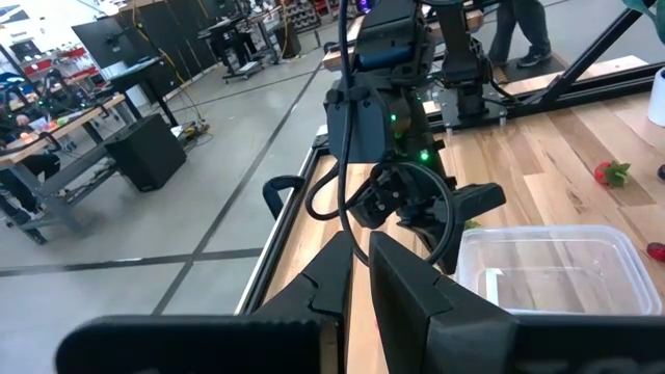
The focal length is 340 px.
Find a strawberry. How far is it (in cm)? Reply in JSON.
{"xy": [610, 171], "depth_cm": 46.9}
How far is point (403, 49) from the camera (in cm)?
27.9
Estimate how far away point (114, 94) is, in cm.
344.1
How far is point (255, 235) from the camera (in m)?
2.23
